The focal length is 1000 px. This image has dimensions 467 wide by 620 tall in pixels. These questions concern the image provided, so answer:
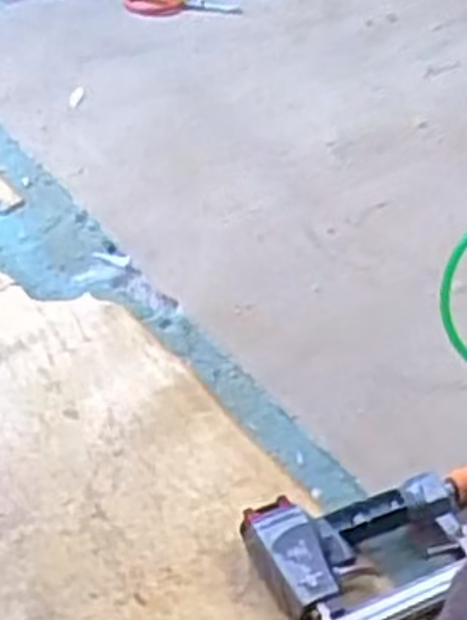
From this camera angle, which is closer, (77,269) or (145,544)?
(145,544)

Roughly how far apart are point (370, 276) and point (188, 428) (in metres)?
0.275

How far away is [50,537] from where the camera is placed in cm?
83.6

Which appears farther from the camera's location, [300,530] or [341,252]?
[341,252]

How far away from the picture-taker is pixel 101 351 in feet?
3.279

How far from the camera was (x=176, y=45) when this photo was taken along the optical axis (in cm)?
144.5

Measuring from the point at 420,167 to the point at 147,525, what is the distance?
58.6 centimetres

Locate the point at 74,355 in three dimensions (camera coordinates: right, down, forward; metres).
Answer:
(-0.160, 0.045, 0.995)

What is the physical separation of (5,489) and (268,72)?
28.79 inches

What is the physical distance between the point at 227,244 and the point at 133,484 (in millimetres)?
334

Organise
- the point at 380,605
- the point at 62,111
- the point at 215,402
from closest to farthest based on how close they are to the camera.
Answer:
the point at 380,605 < the point at 215,402 < the point at 62,111

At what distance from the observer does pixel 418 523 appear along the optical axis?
814mm

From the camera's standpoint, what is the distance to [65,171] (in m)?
1.214

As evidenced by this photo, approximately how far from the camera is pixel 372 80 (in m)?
1.336

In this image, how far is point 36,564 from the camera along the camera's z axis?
81.3 cm

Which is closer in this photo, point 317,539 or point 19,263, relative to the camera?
point 317,539

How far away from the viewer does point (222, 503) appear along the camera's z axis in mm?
865

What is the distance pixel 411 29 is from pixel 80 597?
0.963 meters

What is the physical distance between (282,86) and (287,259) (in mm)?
341

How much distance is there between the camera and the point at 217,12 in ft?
4.953

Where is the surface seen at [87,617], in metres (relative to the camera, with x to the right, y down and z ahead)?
(-0.115, 0.243, 0.779)

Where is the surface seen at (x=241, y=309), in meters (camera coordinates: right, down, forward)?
(0.008, -0.001, 1.042)

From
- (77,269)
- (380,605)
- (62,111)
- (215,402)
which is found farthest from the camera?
(62,111)
